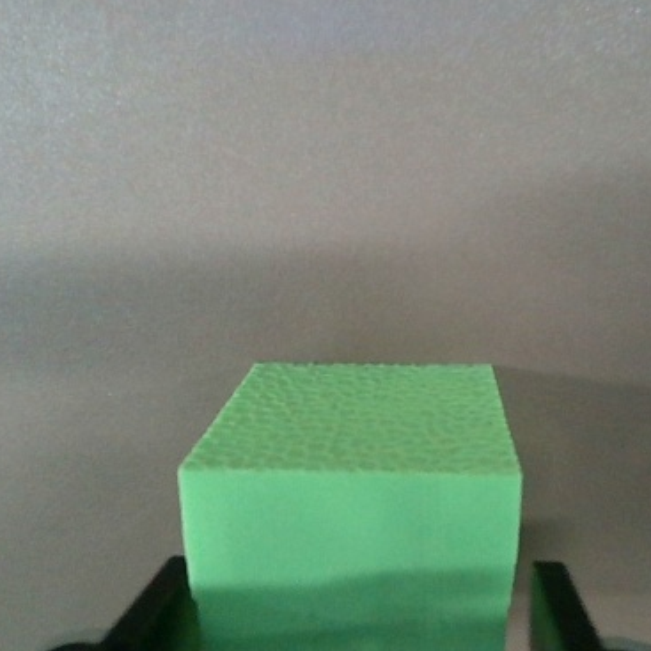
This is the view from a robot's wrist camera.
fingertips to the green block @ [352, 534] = 0.049 m.
